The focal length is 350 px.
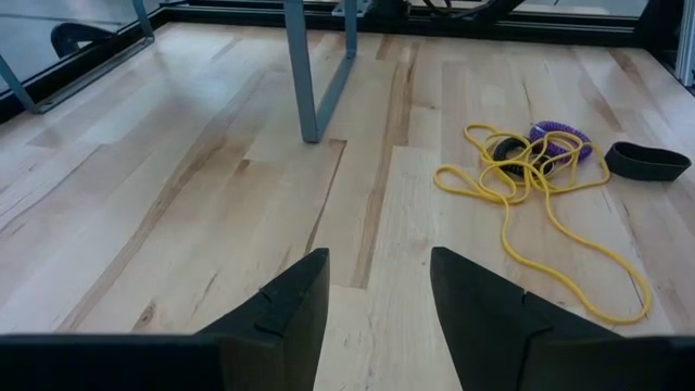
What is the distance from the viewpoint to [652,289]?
22.1 cm

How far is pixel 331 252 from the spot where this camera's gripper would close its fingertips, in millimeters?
137

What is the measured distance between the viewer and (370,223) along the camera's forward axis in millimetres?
263

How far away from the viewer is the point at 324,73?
1.435ft

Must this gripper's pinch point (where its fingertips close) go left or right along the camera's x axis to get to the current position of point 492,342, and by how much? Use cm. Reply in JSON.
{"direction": "right", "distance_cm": 1.8}

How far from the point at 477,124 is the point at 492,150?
1.62 inches

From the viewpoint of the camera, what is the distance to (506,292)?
0.242 ft

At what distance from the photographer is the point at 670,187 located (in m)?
0.287

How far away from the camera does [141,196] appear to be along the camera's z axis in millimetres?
286

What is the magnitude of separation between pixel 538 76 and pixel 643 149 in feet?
0.563

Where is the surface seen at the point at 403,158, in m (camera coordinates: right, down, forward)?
(0.048, -0.037, 0.317)

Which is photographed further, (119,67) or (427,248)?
(119,67)

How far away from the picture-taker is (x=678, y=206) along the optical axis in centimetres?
27.1

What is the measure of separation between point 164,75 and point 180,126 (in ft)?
0.430

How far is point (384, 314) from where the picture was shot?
0.694 ft

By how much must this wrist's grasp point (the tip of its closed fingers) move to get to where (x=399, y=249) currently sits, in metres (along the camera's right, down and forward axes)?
(0.024, 0.016, 0.136)

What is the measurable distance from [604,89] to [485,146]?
198 mm

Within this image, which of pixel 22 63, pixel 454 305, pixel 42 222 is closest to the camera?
pixel 454 305

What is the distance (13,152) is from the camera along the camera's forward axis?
0.329m

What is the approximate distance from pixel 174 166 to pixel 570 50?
52.3cm

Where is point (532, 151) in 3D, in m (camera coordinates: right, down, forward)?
(0.161, -0.042, 0.309)

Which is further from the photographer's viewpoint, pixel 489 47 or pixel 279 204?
pixel 489 47

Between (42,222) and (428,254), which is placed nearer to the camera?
(428,254)

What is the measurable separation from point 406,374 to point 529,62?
0.433 m

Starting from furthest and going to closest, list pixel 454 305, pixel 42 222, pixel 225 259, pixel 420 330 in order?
pixel 42 222
pixel 225 259
pixel 420 330
pixel 454 305

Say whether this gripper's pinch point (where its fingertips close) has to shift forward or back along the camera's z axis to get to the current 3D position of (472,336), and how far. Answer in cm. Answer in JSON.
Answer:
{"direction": "back", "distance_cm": 3.1}

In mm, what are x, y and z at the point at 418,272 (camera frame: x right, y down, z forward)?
(45, 48, 233)
